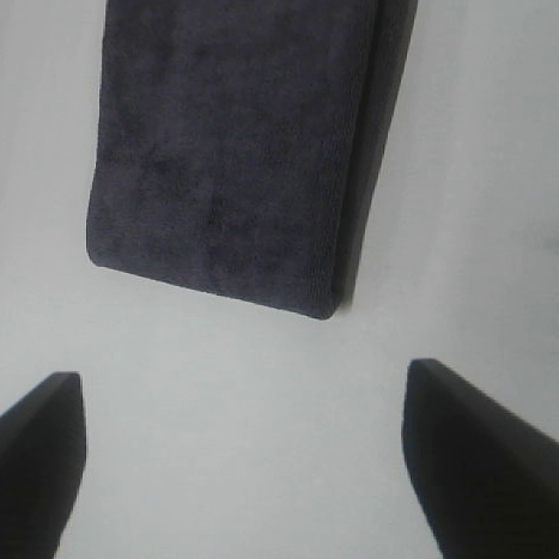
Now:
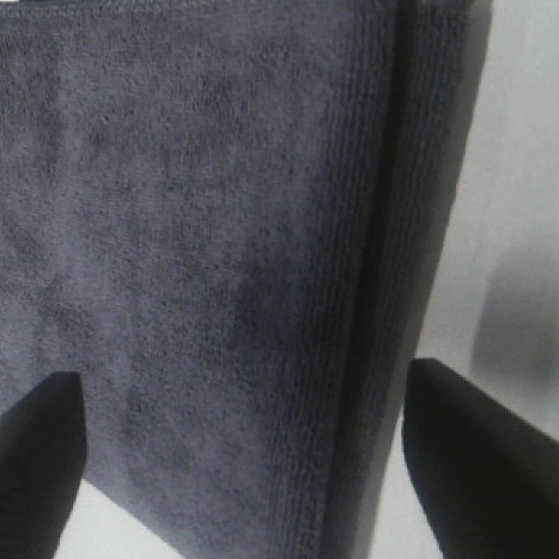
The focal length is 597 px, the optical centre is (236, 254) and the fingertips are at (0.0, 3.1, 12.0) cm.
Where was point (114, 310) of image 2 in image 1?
[204, 152]
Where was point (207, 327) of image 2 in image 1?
[270, 145]
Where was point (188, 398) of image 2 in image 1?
[256, 187]
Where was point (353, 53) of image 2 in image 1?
out of view
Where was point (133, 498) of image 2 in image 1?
[209, 267]
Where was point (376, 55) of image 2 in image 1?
out of view
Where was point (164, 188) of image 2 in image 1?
[246, 73]
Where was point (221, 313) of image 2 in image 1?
[280, 135]
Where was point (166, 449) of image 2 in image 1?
[241, 220]
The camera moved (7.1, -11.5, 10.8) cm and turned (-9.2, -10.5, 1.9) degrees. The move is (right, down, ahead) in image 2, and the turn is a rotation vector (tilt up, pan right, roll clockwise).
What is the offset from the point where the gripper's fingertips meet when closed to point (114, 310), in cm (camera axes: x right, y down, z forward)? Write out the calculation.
In image 1: (204, 152)
Lens distortion: small
Corrected for the turn = (204, 152) rotated by (9.2, 10.5, -1.9) degrees = (310, 48)
Parallax in y = 48 − 310 = -262 px
Pixels from centre = 48 − 254 = -206 px
Depth = (focal length × move down − pixels from centre × move ahead) / parallax = (597 × (-11.5) − (-206) × 10.8) / (-262) = (-6865.5 − (-2224.8)) / (-262) = -4640.7 / (-262) = 17.7 cm
Right of the camera = (x − centre x) × depth / focal length = (114 − 236) × 17.7 / 597 = -3.6 cm
Down from the camera = (y − centre y) × depth / focal length = (310 − 254) × 17.7 / 597 = 1.7 cm
From the fingertips = (right, down, depth) − fingertips = (-3.6, 1.7, 17.7) − (0.0, 3.1, 12.0) = (-3.6, -1.4, 5.7) cm
Between the fingers? no
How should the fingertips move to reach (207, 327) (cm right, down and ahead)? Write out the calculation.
In image 1: (270, 145)
Lens distortion: small
Corrected for the turn = (270, 145) rotated by (9.2, 10.5, -1.9) degrees = (381, 34)
Parallax in y = 34 − 327 = -293 px
Pixels from centre = 34 − 254 = -220 px
Depth = (focal length × move down − pixels from centre × move ahead) / parallax = (597 × (-11.5) − (-220) × 10.8) / (-293) = (-6865.5 − (-2376)) / (-293) = -4489.5 / (-293) = 15.3 cm
Right of the camera = (x − centre x) × depth / focal length = (207 − 236) × 15.3 / 597 = -0.7 cm
Down from the camera = (y − centre y) × depth / focal length = (327 − 254) × 15.3 / 597 = 1.9 cm
From the fingertips = (right, down, depth) − fingertips = (-0.7, 1.9, 15.3) − (0.0, 3.1, 12.0) = (-0.7, -1.2, 3.3) cm
Between the fingers? no
